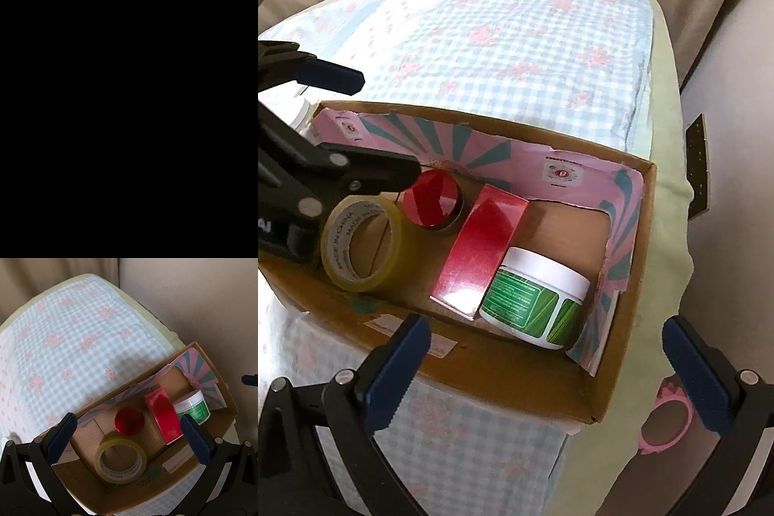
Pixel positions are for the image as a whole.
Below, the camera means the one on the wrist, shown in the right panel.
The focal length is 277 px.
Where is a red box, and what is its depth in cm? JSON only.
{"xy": [482, 256], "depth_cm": 20.7}
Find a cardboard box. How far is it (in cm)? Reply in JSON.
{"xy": [499, 373], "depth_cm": 16.1}
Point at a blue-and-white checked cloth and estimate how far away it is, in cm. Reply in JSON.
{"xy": [526, 36], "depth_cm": 31.4}
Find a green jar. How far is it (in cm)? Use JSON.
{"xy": [533, 299], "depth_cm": 18.1}
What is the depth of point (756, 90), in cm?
31.5
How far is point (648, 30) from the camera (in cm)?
32.8
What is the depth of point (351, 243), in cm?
24.4
